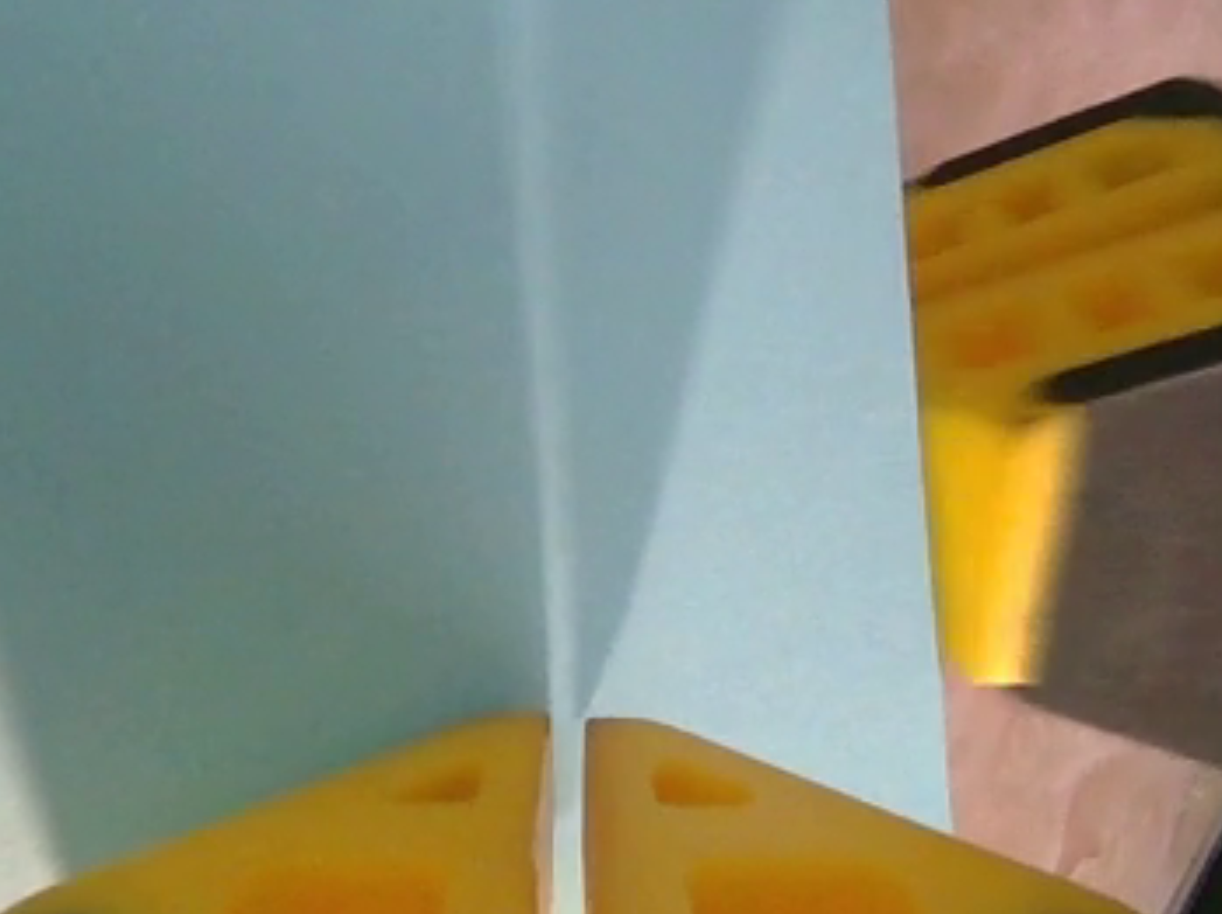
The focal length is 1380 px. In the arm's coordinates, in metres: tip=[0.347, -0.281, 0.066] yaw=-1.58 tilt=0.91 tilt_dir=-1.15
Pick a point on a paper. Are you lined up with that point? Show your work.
Paper: at (197, 103)
Going straight down, the gripper lands at: (159, 612)
Gap right in the image ~ -0.018 m (as if seen from straight overhead; perspective puts the point's pixel right of the landing spot)
Gap up in the image ~ 0.045 m
Image right, in the arm's axes = (cos(yaw), sin(yaw)) = (cos(-1.58), sin(-1.58)) = (-0.009, -1.000)
Image up, in the arm's axes = (-sin(yaw), cos(yaw)) = (1.000, -0.009)
Move = gap right * image right + gap up * image up = -0.018 * (-0.009, -1.000) + 0.045 * (1.000, -0.009) = (0.045, 0.018) m
New position = tip + move = (0.347, -0.281) + (0.045, 0.018) = (0.392, -0.263) m
Distance to move = sqrt(0.045**2 + 0.018**2) = 0.048 m
Lined up (within 0.02 m)? 0.048 >= 0.02, so no
